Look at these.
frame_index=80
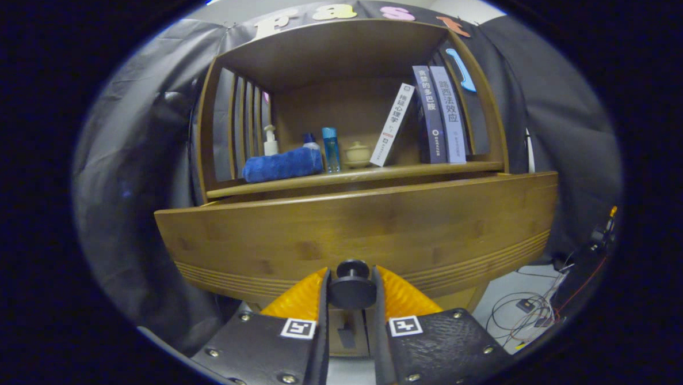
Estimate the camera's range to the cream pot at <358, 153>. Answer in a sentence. Along the camera's viewing axis, the cream pot at <358, 153> is 52.1cm out.
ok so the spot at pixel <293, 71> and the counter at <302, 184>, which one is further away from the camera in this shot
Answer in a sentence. Comparing how far the spot at pixel <293, 71> and the counter at <302, 184> are from the camera, the farther is the spot at pixel <293, 71>.
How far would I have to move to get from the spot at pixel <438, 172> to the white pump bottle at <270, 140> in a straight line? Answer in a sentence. Measured point to point, the spot at pixel <438, 172> and the white pump bottle at <270, 140> are 49.3cm apart.
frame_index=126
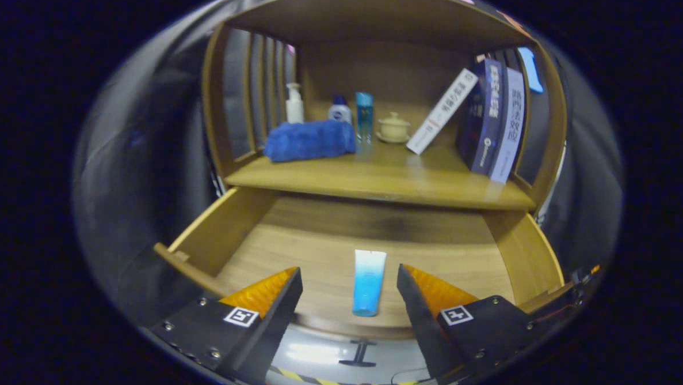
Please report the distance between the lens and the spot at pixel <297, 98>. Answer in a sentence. The camera is separated from the spot at pixel <297, 98> by 44.2cm.
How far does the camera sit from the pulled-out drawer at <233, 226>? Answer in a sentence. In this image, the depth of the pulled-out drawer at <233, 226> is roughly 30.0cm.
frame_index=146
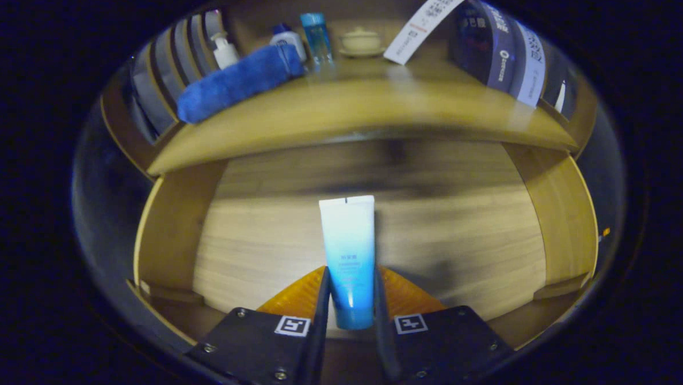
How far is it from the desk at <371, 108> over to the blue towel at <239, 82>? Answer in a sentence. From the desk at <371, 108> to the blue towel at <239, 82> it is 17.5cm.
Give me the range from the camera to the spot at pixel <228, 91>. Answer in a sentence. The image puts the spot at pixel <228, 91> at a depth of 17.5cm.
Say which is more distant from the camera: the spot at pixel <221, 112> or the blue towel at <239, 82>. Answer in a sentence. Seen from the camera, of the spot at pixel <221, 112> and the blue towel at <239, 82> the further one is the spot at pixel <221, 112>.
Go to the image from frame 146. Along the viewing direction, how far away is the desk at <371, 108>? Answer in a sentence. The distance from the camera to the desk at <371, 108> is 14.6cm.
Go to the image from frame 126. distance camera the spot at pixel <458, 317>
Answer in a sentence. The depth of the spot at pixel <458, 317> is 5.7cm.
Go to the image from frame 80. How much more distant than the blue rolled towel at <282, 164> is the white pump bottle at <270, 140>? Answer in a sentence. From the viewpoint, the white pump bottle at <270, 140> is farther than the blue rolled towel at <282, 164> by approximately 15.9cm.
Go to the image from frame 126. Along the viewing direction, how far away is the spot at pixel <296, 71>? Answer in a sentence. Seen from the camera, the spot at pixel <296, 71> lies at a depth of 45.0cm.
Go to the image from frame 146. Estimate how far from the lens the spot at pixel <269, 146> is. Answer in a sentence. The range from the camera to the spot at pixel <269, 146> is 14.4cm.
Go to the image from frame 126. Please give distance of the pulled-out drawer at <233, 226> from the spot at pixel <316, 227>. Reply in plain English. Straight-line distance, the pulled-out drawer at <233, 226> to the spot at pixel <316, 227>: 16.2cm.
